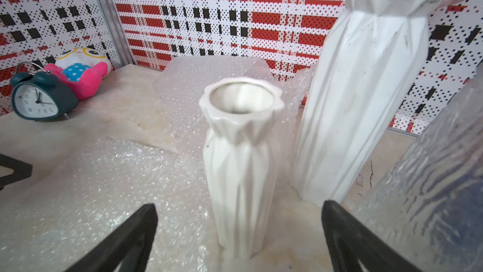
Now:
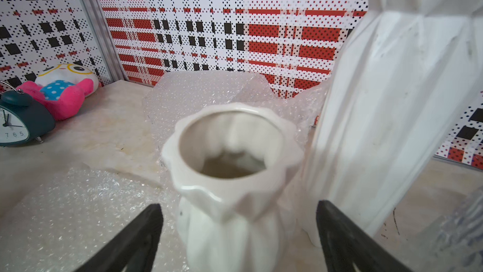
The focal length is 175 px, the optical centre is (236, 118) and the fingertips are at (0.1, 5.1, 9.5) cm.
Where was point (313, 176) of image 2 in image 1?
[302, 141]
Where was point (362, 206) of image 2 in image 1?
[338, 163]
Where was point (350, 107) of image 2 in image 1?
[328, 83]
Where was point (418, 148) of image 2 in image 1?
[375, 113]
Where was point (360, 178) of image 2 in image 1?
[335, 138]
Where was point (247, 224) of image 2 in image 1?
[250, 146]
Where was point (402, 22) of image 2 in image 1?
[364, 19]
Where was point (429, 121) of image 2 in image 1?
[381, 93]
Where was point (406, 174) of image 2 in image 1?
[369, 134]
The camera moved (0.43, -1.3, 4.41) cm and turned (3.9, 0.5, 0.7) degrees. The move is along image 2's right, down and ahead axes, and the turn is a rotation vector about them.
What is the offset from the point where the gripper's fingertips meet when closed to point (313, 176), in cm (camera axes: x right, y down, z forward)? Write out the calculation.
Same point in image 1: (302, 141)
Lens distortion: small, but non-square pixels can throw off triangulation
Depth by eye ≈ 17.9 cm
Right of the camera ≈ 7.9 cm
Down from the camera ≈ 5.6 cm
From the fingertips = (right, down, depth) - fingertips = (7.9, 5.6, 17.9) - (0.1, 5.1, 9.5) = (7.8, 0.5, 8.4) cm
Would the fingertips close on that exact spot? no
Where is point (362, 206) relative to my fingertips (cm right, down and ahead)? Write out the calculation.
Same point in image 1: (338, 163)
Lens distortion: small
Without the rotation = (338, 163) rotated by (-3.9, -0.5, -0.7) degrees = (339, 174)
Shift in y = 174 - 206 = -32 px
Pixels from centre = 174 - 118 = 56 px
Depth = (focal length * move down - pixels from centre * move ahead) / shift = (175 * (-1.3) - 56 * 4.41) / (-32) = (-227.5 - 246.96) / (-32) = -474.46 / (-32) = 14.8 cm
Right of the camera ≈ 10.7 cm
Down from the camera ≈ 7.0 cm
From the fingertips = (right, down, depth) - fingertips = (10.7, 7.0, 14.8) - (0.1, 5.1, 9.5) = (10.6, 1.9, 5.3) cm
Would the fingertips close on that exact spot? no
